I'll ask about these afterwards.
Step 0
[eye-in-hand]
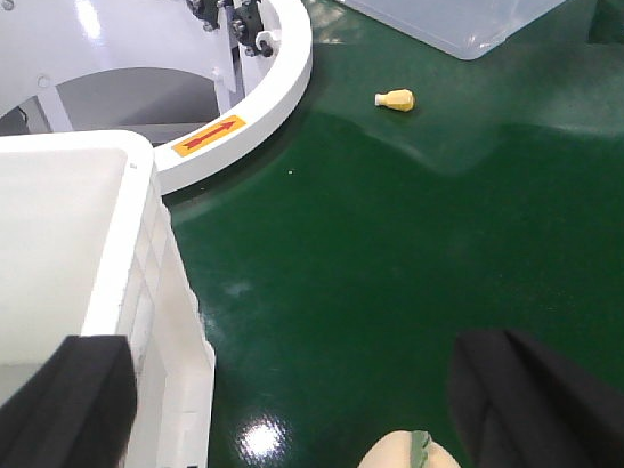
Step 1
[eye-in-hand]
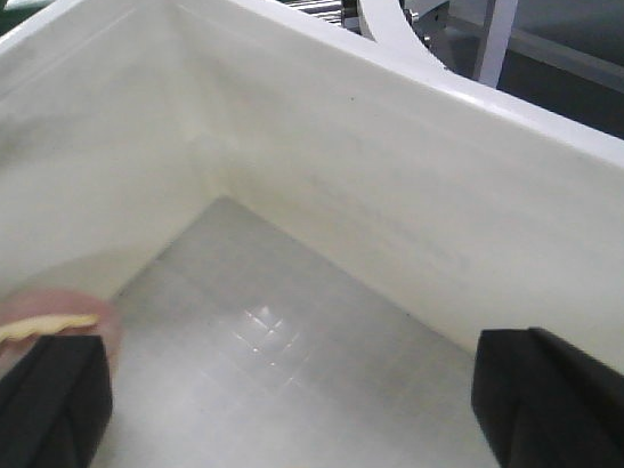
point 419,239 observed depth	14 inches
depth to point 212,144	17 inches
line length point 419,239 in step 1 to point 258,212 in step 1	7 inches
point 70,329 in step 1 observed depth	11 inches
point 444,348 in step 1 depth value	17 inches
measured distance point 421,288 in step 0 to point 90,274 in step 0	11 inches
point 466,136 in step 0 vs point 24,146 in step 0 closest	Point 24,146 in step 0
